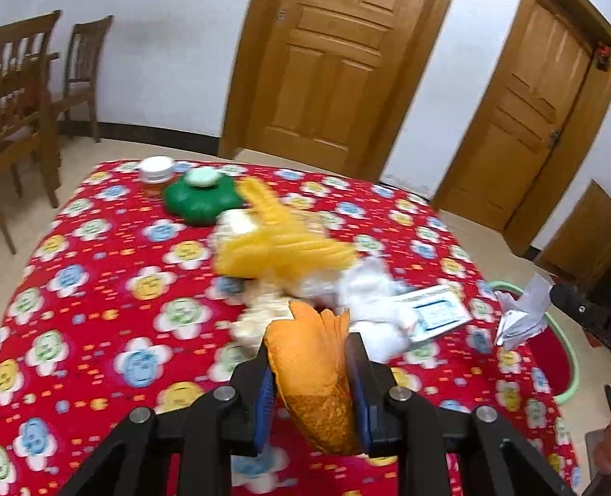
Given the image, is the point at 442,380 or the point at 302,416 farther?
the point at 442,380

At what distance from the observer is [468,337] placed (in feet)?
0.844

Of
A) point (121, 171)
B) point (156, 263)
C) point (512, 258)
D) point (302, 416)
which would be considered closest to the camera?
point (302, 416)

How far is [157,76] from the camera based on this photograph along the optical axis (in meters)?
1.346

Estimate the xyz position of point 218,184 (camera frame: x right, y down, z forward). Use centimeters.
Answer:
(-10.2, -7.4, 31.8)

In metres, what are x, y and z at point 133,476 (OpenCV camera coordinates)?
(-0.040, 0.050, 0.040)

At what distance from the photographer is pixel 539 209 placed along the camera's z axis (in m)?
1.605

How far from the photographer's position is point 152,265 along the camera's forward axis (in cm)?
23.7

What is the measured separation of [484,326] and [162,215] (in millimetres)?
387

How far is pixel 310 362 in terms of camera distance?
3.82 inches

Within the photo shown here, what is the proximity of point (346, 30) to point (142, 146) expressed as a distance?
145.5 cm

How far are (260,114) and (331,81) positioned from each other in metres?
0.490

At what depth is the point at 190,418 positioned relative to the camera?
0.062 meters

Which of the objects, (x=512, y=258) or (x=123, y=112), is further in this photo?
(x=512, y=258)

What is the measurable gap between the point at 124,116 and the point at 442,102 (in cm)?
196.3

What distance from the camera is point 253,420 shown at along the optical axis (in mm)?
67

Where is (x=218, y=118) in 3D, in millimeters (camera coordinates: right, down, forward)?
(-512, -767, 1519)

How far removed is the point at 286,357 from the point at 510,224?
2.464 meters

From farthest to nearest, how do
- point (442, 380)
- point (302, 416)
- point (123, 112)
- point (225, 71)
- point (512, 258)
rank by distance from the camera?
point (512, 258) → point (123, 112) → point (225, 71) → point (442, 380) → point (302, 416)

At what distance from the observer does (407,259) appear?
0.337m

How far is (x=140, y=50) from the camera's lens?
122.5 centimetres

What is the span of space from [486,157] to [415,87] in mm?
789

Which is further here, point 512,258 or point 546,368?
point 512,258
